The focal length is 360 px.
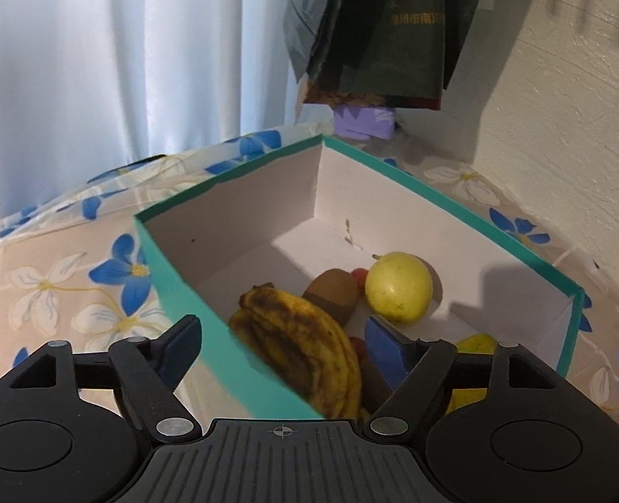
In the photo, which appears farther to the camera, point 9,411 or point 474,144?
point 474,144

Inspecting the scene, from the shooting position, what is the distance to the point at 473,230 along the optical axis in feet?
0.93

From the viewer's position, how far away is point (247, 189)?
32.2cm

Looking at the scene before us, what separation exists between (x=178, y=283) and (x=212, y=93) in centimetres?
39.7

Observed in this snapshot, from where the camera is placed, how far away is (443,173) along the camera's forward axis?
1.719ft

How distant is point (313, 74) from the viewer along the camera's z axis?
0.34 meters

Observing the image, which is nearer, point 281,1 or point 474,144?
point 281,1

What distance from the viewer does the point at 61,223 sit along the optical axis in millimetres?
369

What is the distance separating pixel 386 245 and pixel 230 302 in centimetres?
16.6

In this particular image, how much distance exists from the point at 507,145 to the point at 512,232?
0.448ft

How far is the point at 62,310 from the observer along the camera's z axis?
296 mm

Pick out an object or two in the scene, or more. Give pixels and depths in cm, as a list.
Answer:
- yellow apple [399, 285]: 29.4 cm
- kiwi [332, 295]: 30.1 cm
- small red fruit [359, 275]: 33.4 cm
- yellow fruit [477, 343]: 25.0 cm
- browned banana [305, 341]: 24.0 cm

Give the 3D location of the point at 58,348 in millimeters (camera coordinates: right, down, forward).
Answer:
(-70, 29, 82)

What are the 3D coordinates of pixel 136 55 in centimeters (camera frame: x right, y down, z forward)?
(-23.3, -26.7, 40.3)

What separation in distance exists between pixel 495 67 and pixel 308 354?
46.9cm

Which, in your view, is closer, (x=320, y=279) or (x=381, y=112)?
(x=320, y=279)

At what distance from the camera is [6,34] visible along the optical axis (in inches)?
10.20

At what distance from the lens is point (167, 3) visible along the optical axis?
1.210 ft
